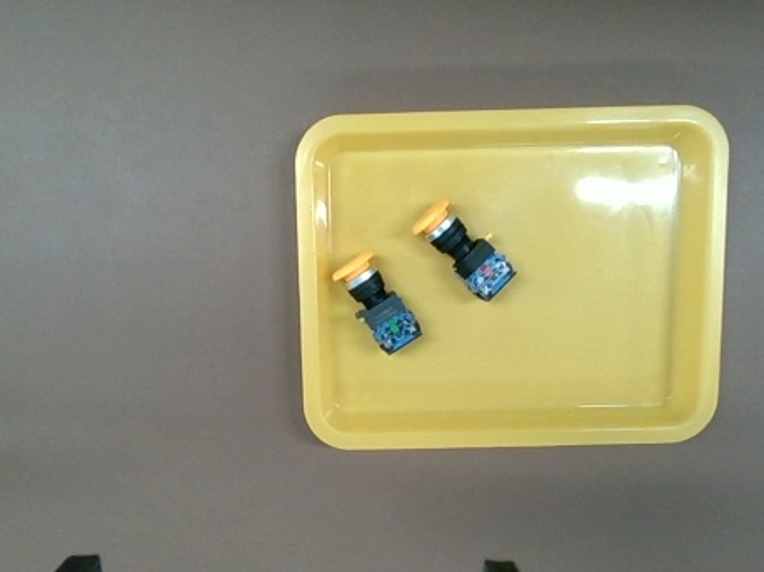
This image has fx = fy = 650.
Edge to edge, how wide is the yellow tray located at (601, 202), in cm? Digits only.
33.6
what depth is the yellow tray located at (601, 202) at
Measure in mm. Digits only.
527
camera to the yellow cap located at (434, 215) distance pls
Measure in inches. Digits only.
19.7
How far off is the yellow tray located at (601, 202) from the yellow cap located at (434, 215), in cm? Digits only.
14.5
